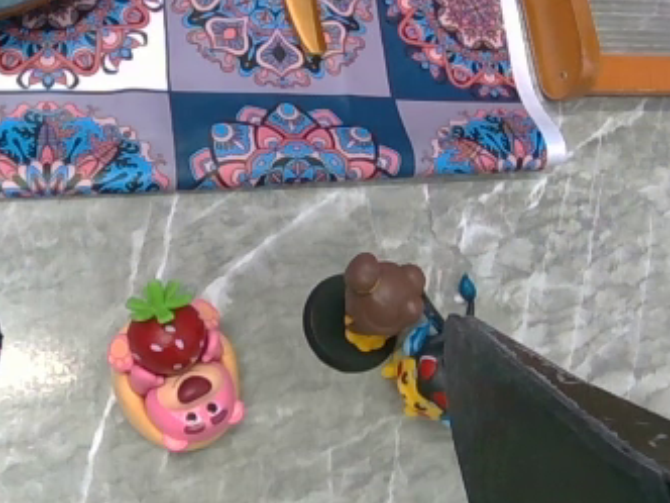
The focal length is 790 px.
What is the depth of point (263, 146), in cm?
37.7
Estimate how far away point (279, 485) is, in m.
0.348
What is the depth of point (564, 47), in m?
0.416
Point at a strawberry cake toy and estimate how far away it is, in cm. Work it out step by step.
Pixel: (174, 362)
Endpoints: (160, 282), (186, 450)
Size in pixels = sqrt((186 - 160)^2 + (450 - 282)^2) = 170 px
Physical size: about 7.0 cm
Depth = focal length * physical size / size in pixels = 790 * 7.0 / 170 = 32.5 cm
